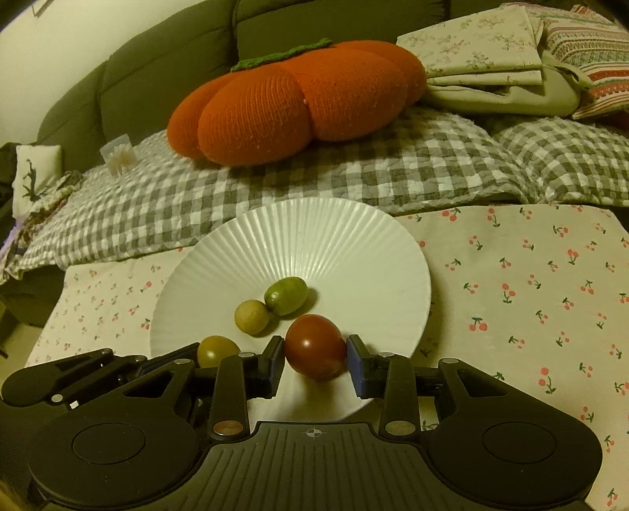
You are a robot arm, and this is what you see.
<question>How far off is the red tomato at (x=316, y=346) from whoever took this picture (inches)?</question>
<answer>Its depth is about 5.1in.</answer>
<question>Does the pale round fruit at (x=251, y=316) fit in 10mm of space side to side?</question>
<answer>nope</answer>
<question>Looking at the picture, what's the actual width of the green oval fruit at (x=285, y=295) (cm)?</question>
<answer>3.3cm wide.</answer>
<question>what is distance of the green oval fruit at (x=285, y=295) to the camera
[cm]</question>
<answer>It's about 21.4cm away.</answer>
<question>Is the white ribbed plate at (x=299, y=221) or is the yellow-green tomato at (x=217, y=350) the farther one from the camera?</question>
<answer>My answer is the white ribbed plate.</answer>
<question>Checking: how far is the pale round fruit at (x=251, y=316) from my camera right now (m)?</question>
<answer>About 0.207m.</answer>
